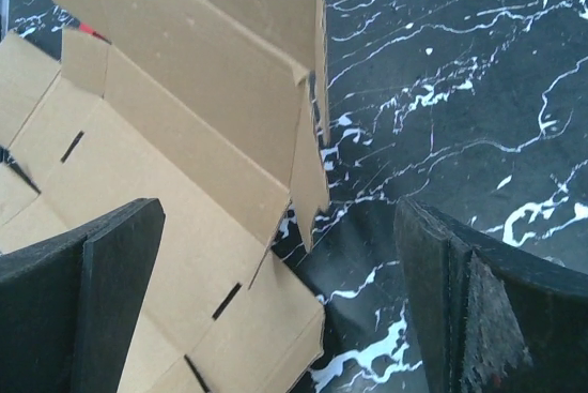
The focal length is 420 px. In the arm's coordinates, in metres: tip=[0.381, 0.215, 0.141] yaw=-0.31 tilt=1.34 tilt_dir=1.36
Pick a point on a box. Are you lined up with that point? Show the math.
Box: pixel (186, 111)
Spot straight below the gripper: (359, 267)
Error right in the image ≈ -0.092 m
Error up in the image ≈ 0.094 m
Image right, in the arm's axes = (cos(yaw), sin(yaw)) = (cos(-0.31), sin(-0.31)) = (0.952, -0.305)
Image up, in the arm's axes = (-sin(yaw), cos(yaw)) = (0.305, 0.952)
Move = error right * image right + error up * image up = -0.092 * (0.952, -0.305) + 0.094 * (0.305, 0.952) = (-0.059, 0.118) m
Goal = tip + move = (0.381, 0.215) + (-0.059, 0.118) = (0.322, 0.333) m
Length of the move = sqrt((-0.059)^2 + 0.118^2) = 0.132 m
Lined up (within 0.02 m)? 0.132 >= 0.02, so no
